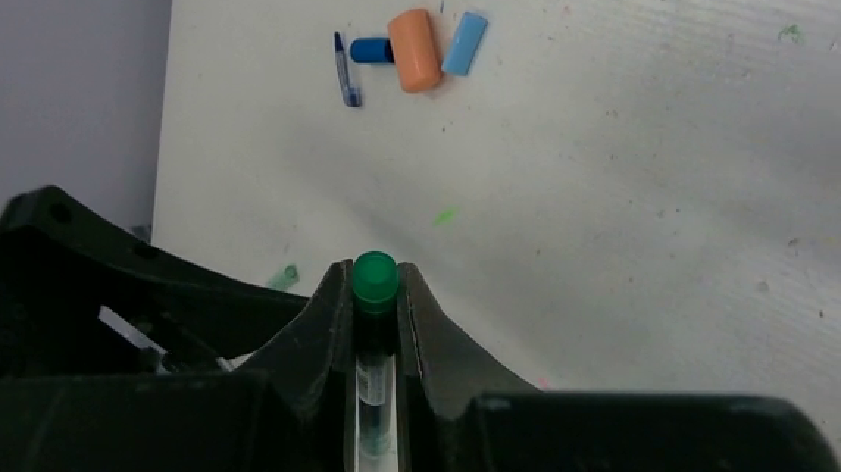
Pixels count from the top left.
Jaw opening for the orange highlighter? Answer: Close to 22 mm.
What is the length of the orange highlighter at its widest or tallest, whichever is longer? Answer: 41 mm or so.
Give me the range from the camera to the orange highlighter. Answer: Its depth is about 298 mm.
